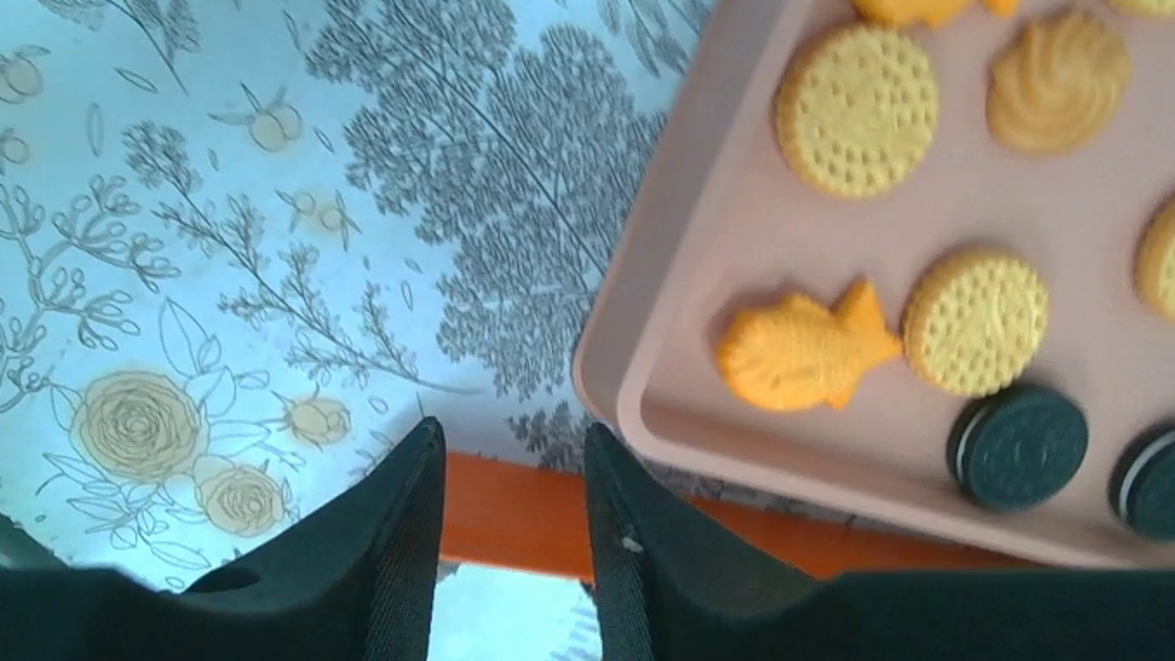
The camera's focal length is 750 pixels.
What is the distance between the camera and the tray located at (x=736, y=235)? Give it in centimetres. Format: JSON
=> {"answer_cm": 22.6}
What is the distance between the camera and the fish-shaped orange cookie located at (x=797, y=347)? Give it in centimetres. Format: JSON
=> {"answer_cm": 22.2}
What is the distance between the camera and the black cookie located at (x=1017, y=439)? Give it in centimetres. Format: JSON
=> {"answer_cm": 25.1}
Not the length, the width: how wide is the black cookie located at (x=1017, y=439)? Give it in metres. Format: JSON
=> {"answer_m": 0.047}
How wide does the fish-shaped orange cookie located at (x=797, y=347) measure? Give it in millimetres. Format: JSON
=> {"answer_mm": 34}
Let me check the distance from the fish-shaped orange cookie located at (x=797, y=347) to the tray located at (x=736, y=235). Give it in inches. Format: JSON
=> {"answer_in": 1.5}
